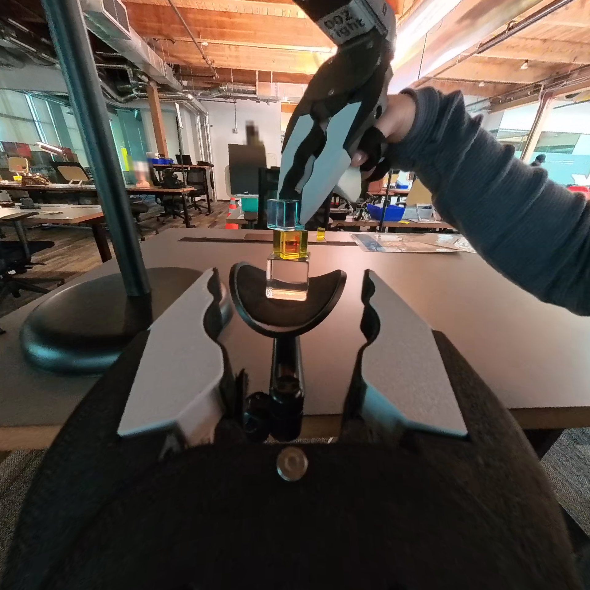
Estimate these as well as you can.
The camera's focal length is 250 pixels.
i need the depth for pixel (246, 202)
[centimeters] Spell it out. two hundred five centimetres
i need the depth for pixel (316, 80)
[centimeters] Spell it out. twenty-three centimetres
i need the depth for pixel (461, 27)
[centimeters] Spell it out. three hundred twenty centimetres
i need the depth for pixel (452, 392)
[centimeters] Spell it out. seven centimetres
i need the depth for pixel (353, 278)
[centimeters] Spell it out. fifty-one centimetres
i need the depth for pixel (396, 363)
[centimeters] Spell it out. eight centimetres
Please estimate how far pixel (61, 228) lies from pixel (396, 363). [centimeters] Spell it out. five hundred eighty-eight centimetres
